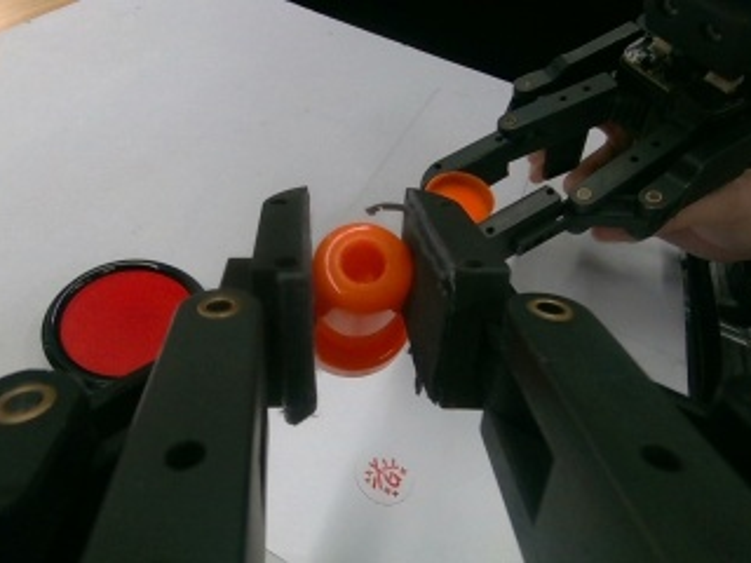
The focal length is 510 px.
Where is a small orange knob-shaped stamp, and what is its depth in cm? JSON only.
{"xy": [360, 266], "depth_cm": 10.3}
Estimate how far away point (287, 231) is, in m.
0.091
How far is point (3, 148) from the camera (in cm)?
29.1
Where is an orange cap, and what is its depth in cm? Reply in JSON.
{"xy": [472, 193], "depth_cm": 19.8}
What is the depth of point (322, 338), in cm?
10.4
